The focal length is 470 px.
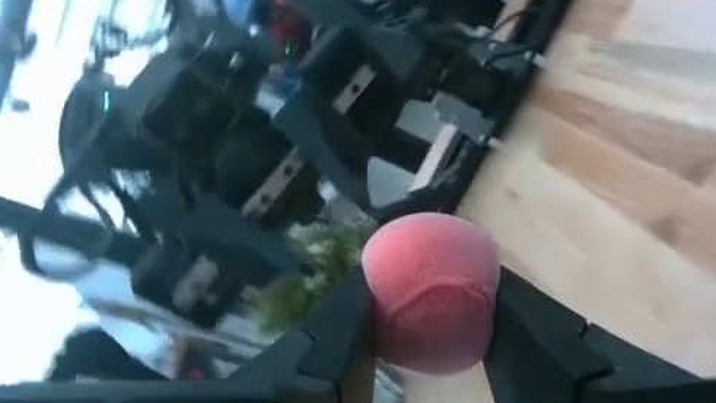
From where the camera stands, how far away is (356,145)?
0.254 m

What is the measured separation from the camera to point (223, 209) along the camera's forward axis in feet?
0.790

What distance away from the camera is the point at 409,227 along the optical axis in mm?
94

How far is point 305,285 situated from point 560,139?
0.296 metres

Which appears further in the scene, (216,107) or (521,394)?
(216,107)

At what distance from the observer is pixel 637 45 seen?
0.406 metres

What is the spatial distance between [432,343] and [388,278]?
1.5cm

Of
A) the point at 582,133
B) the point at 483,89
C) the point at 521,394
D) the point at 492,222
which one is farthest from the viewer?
the point at 483,89

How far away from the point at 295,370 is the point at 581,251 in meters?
0.377

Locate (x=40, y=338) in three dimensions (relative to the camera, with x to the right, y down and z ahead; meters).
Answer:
(-2.132, 0.917, 3.250)

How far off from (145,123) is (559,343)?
0.765 feet

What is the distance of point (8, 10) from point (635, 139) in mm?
3758

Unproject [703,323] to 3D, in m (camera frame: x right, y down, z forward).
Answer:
(0.207, 0.073, 0.270)

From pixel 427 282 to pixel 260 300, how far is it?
0.432 m

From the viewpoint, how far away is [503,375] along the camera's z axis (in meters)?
0.092

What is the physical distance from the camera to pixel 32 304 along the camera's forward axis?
3237mm

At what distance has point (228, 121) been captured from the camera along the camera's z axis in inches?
10.34

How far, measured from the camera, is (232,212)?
9.34 inches

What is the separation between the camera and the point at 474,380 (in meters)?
0.455

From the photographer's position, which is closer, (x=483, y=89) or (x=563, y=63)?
(x=563, y=63)

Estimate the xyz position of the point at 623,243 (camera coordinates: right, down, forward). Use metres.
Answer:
(0.201, 0.031, 0.346)

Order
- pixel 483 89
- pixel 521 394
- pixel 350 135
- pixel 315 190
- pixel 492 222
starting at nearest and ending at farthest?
1. pixel 521 394
2. pixel 350 135
3. pixel 315 190
4. pixel 492 222
5. pixel 483 89

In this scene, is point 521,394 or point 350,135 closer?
point 521,394
